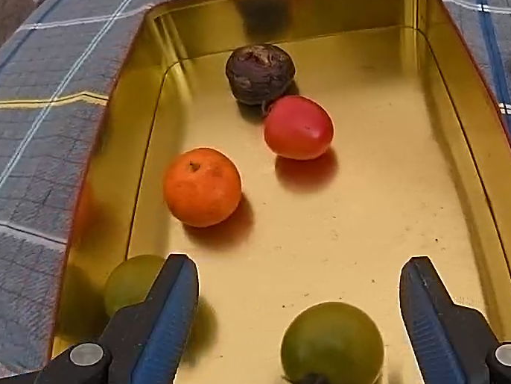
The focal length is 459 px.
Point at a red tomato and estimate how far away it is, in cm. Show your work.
Pixel: (299, 127)
Opposite edges: (264, 128), (334, 128)
Apparent size = 334 - 264 = 70 px
True size ≈ 3.4 cm
Distance = focal length · true size / apparent size = 459 · 3.4 / 70 = 22.3 cm
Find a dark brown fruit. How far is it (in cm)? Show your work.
Pixel: (259, 73)
Opposite edges: (232, 92), (291, 58)
Apparent size = √((291 - 232)² + (92 - 58)²) = 68 px
True size ≈ 3.9 cm
Distance = focal length · true size / apparent size = 459 · 3.9 / 68 = 26.3 cm
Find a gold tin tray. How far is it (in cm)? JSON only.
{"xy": [474, 103], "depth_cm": 20.2}
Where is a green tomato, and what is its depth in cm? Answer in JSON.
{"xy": [332, 351], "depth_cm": 13.9}
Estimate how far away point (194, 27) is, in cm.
28.4
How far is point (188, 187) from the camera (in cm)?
19.9
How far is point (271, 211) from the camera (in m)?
0.218
